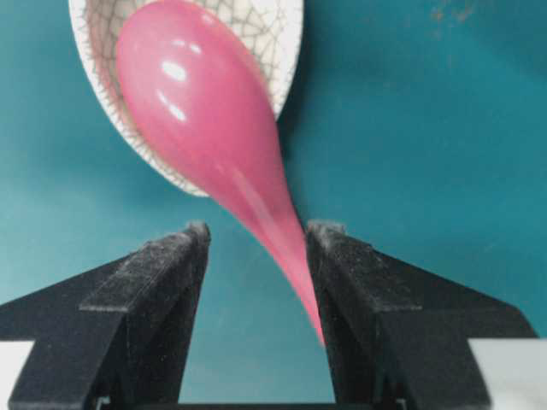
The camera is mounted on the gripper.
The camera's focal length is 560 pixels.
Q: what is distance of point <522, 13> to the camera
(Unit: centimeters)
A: 21 centimeters.
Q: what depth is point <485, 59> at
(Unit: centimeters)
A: 21 centimeters.
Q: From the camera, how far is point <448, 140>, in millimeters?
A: 215 millimeters.
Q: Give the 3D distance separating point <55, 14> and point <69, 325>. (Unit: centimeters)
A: 11 centimeters.
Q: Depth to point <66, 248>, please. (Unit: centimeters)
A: 19 centimeters.
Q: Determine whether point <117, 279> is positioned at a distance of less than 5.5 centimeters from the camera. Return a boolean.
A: False
